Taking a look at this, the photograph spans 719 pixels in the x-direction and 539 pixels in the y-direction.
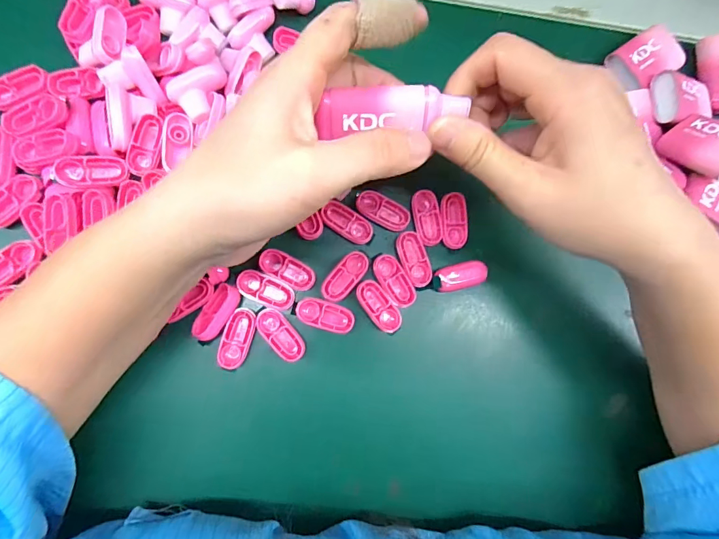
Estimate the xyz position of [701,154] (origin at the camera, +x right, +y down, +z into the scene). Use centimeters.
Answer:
(20.4, -6.9, 24.5)

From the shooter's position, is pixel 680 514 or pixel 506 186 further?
pixel 680 514

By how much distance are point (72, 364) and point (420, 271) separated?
178 millimetres

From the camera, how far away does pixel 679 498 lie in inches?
8.39

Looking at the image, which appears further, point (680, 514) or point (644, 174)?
point (680, 514)

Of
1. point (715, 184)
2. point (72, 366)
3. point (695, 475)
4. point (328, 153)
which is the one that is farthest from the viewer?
point (715, 184)

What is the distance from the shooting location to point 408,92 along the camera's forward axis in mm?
180

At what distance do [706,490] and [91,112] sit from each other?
14.86 inches

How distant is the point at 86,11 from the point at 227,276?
0.17 meters

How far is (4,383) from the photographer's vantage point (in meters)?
0.15

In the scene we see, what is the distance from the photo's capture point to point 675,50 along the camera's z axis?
0.902 ft

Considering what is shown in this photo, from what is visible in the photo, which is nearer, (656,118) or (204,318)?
(204,318)

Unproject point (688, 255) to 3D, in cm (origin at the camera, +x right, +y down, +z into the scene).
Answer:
(13.2, -0.6, 16.5)

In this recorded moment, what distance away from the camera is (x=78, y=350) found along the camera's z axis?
0.16 m

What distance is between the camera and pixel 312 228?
244 mm

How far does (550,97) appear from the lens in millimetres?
165

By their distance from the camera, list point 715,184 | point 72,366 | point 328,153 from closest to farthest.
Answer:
point 328,153 < point 72,366 < point 715,184

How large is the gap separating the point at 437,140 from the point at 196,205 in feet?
0.35

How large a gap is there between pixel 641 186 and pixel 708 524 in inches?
6.85

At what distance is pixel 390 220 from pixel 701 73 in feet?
0.80

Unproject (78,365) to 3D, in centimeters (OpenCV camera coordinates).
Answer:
(-11.3, 3.9, 16.5)

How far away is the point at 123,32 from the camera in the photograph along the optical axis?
23.2 centimetres

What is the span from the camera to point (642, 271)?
0.17 metres
